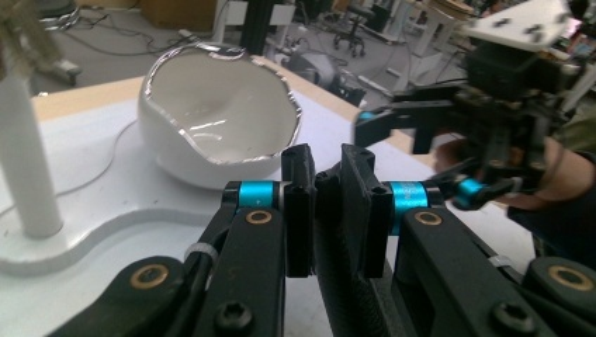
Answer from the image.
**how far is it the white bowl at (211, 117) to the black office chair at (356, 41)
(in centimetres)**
Around 354.7 centimetres.

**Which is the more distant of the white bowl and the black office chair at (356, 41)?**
The more distant is the black office chair.

